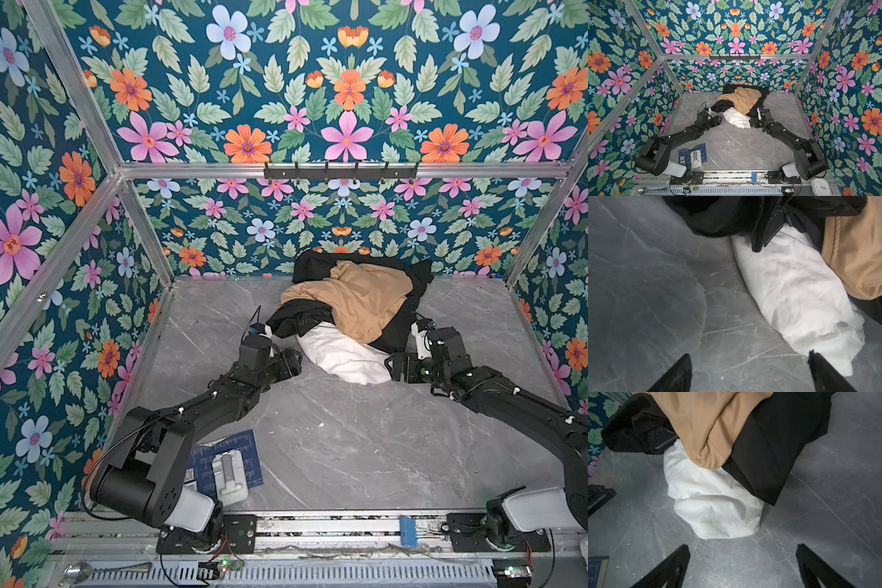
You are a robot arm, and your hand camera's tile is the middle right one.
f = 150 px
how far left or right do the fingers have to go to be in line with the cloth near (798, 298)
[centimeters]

Something like 5.8 cm right.

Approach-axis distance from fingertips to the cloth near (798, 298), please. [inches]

3.7 in along the approach axis.

